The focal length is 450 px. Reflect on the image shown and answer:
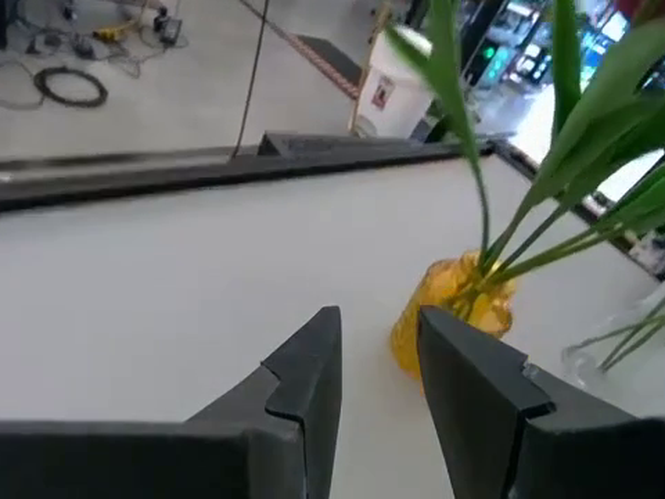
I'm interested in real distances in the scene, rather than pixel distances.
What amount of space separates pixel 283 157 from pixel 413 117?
85.30 inches

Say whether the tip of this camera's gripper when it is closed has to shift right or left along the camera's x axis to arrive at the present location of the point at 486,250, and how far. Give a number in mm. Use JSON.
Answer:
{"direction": "right", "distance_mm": 93}

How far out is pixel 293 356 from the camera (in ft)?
0.26

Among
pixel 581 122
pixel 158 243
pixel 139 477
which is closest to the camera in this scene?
pixel 139 477

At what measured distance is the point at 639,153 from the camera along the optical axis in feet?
0.69

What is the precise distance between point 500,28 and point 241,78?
116.16 inches

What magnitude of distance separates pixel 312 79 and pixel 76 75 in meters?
1.57

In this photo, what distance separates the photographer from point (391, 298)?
41.5cm

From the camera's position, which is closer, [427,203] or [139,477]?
[139,477]

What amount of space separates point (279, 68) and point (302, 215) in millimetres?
2861

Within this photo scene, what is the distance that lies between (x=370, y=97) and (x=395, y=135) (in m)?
0.25

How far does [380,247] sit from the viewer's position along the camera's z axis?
46.7cm

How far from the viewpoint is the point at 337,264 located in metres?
0.42

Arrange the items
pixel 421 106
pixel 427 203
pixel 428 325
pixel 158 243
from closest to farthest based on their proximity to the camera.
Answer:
1. pixel 428 325
2. pixel 158 243
3. pixel 427 203
4. pixel 421 106

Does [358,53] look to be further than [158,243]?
Yes

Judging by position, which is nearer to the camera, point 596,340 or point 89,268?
point 89,268

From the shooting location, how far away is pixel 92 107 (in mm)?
1888

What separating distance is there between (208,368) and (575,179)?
241 mm

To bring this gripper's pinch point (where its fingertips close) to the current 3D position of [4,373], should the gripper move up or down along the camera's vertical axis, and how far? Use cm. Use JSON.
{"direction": "down", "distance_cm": 4.6}

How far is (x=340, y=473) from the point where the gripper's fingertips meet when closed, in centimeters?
20.1

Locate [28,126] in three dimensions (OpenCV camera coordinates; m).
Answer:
(-1.120, -0.452, 1.647)

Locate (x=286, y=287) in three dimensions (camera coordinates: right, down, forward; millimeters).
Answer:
(-38, 31, 371)

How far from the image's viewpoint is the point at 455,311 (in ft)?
1.02

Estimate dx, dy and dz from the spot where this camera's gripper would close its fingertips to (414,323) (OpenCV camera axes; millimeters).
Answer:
(51, 36, 228)

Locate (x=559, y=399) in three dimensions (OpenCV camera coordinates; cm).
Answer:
(3.2, 2.1, 6.2)

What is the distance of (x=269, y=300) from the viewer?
0.35 m

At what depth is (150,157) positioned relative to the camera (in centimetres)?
180.7
